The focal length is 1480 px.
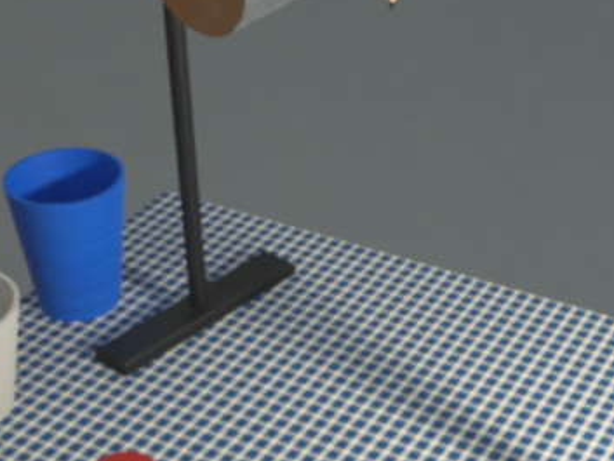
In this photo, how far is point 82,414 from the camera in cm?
95.9

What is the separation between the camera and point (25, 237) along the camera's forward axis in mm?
1013

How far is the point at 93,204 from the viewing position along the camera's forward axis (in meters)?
0.992

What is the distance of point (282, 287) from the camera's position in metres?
1.072

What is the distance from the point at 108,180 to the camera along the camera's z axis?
3.435 feet

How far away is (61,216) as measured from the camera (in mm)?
989
